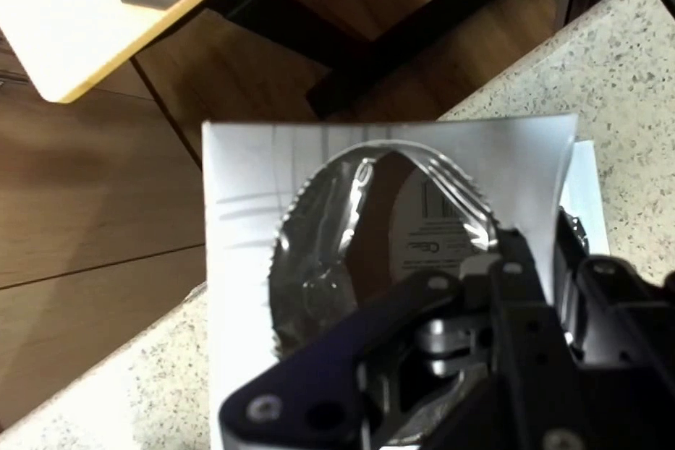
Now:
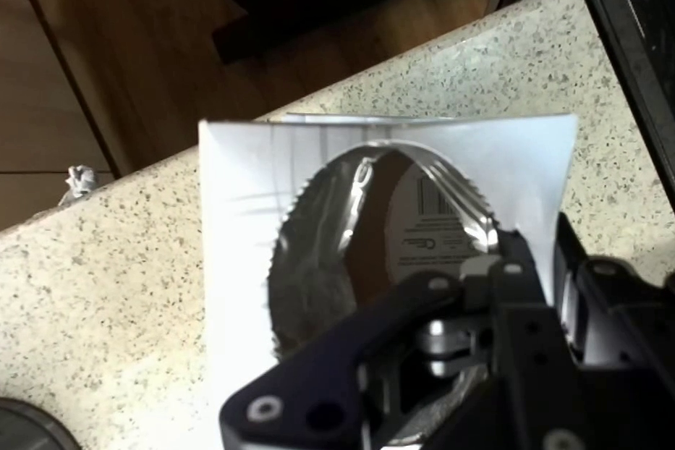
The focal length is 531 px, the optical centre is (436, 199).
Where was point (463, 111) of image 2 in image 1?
hidden
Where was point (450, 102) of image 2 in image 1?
hidden
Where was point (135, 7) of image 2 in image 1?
[238, 86]
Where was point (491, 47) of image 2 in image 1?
[568, 62]
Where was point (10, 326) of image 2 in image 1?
[190, 392]
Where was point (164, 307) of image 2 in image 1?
hidden
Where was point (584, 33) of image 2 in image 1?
[662, 26]
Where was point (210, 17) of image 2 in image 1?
[301, 80]
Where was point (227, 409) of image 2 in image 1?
on the gripper
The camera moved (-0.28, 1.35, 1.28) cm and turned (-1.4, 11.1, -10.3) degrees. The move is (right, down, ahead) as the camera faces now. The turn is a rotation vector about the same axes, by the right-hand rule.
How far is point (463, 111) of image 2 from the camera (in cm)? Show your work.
Match in image 1: hidden, so can't triangulate
Depth ≈ 41.1 cm
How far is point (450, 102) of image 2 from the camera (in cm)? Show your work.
Match in image 1: hidden, so can't triangulate
Depth ≈ 41.1 cm
